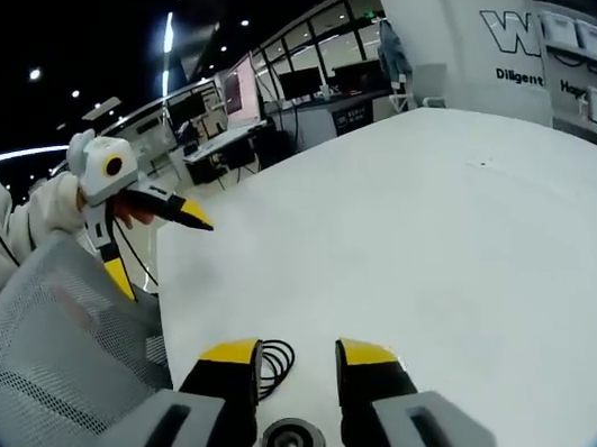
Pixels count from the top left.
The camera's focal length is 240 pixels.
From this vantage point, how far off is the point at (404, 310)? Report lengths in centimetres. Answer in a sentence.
It's about 18.7 cm away.
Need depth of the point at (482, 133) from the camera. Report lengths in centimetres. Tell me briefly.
Roughly 48.6 cm from the viewpoint.
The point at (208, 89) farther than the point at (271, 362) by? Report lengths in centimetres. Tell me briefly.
Roughly 450.0 cm.
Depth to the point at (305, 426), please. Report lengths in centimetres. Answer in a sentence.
I'd estimate 11.3 cm.
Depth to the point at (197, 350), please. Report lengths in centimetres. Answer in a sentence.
The camera is 20.7 cm from the point at (197, 350).
